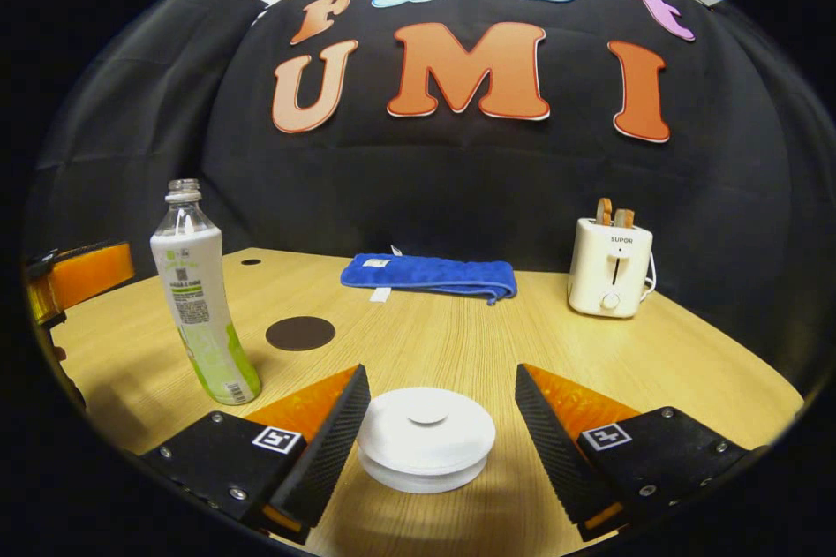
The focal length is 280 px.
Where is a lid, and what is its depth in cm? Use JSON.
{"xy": [425, 436], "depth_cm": 12.4}
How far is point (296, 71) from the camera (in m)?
0.599
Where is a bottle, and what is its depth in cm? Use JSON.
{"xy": [221, 370], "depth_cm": 16.3}
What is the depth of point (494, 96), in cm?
56.0
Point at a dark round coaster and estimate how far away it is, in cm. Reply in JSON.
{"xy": [304, 332], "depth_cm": 34.1}
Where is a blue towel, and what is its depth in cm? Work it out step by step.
Position in the image: (378, 270)
Edge pixels: (342, 273), (514, 284)
Apparent size = √((514 − 342)² + (284 − 273)²) = 172 px
Real size ≈ 36.0 cm
Depth = focal length × real size ÷ apparent size = 280 × 36.0 ÷ 172 = 58.6 cm
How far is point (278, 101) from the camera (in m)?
0.634
